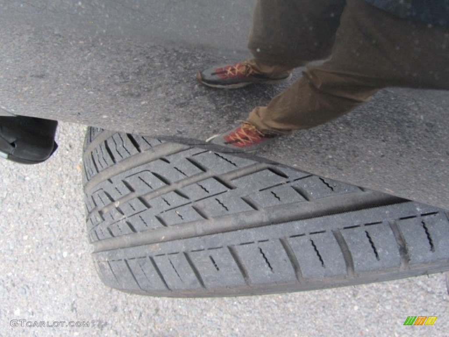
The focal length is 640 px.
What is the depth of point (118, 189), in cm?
52.9
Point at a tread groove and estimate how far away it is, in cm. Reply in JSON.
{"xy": [400, 245], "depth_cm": 44.9}
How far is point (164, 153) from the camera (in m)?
0.495
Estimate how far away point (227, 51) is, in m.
0.368
